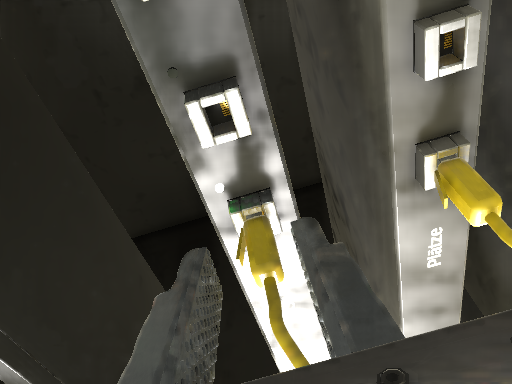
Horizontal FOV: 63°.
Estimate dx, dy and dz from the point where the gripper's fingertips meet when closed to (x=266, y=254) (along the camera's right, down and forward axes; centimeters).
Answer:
(0.5, -0.2, -0.5)

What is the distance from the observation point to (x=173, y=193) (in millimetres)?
820

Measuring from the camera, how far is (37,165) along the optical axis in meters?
0.364

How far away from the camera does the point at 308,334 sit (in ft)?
0.953

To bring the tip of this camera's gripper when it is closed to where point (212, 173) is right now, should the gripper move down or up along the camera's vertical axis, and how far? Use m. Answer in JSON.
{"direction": "up", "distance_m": 0.038}

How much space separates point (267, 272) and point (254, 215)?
0.114 feet

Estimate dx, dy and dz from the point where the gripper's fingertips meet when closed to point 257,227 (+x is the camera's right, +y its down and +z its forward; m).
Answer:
(0.001, -0.013, 0.009)

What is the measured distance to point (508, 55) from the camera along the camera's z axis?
0.286 metres

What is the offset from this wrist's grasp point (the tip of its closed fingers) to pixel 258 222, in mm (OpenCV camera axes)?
(1, -15, 12)

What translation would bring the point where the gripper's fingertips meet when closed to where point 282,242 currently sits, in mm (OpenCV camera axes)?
(15, -1, 47)

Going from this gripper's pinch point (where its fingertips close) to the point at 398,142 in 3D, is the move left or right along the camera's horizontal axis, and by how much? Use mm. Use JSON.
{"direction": "right", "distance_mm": 68}

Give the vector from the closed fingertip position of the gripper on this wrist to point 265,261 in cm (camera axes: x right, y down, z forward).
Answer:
(0.4, 0.0, -0.7)

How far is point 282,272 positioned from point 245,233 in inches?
1.02

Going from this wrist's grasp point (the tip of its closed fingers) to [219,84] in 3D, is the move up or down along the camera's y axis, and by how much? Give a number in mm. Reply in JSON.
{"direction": "up", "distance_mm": 72}

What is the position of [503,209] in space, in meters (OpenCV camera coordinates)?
(0.208, 0.015, 0.352)

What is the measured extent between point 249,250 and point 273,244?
11 millimetres

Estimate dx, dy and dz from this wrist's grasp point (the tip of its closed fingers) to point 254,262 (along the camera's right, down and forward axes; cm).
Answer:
(-0.1, 0.1, -0.6)

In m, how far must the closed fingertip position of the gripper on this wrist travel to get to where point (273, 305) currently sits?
0.026

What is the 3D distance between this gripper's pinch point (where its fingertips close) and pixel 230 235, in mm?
41

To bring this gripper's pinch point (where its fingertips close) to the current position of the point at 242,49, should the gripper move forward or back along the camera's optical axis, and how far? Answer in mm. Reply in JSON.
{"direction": "back", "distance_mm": 21}
